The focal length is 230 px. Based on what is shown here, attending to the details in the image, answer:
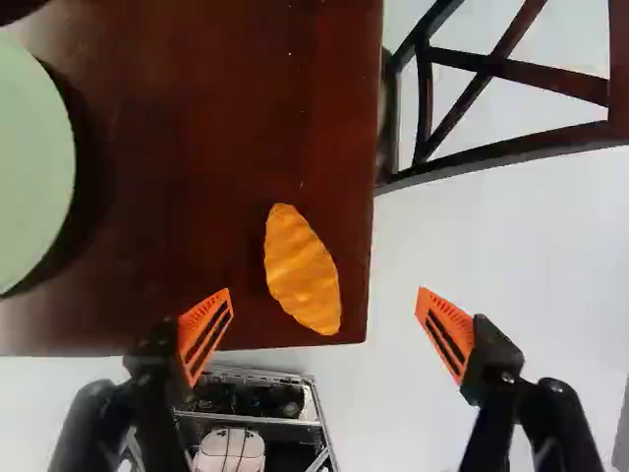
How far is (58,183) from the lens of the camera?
0.631 ft

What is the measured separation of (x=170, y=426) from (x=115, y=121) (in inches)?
10.17

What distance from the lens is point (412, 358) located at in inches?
43.83

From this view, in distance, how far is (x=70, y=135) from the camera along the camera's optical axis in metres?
0.19

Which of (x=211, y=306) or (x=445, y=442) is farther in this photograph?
(x=445, y=442)

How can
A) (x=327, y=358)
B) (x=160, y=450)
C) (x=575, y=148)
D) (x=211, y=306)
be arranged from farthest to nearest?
(x=327, y=358), (x=575, y=148), (x=211, y=306), (x=160, y=450)

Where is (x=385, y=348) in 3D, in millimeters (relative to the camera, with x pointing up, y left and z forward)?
(-478, -285, 1078)

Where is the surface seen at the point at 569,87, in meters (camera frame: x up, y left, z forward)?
(0.205, -0.320, 0.291)

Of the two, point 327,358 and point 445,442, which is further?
point 445,442

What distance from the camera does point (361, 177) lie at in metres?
0.26

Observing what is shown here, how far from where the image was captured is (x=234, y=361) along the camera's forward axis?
3.110 ft

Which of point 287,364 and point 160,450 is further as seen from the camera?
point 287,364

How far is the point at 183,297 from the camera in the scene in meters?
0.23

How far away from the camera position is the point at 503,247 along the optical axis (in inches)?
46.32

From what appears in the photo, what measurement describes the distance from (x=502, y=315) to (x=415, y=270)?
57.8 cm

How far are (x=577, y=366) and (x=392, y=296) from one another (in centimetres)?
136.2

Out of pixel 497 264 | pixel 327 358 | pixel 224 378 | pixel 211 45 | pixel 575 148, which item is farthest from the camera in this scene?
pixel 497 264

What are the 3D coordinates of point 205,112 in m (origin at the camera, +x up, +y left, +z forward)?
(0.128, 0.114, 0.227)

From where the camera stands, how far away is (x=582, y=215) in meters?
1.29

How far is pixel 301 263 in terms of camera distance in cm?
21.0

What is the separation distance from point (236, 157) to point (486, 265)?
1.30 m

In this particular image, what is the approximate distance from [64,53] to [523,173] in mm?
1601

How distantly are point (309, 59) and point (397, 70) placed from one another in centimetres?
49.1
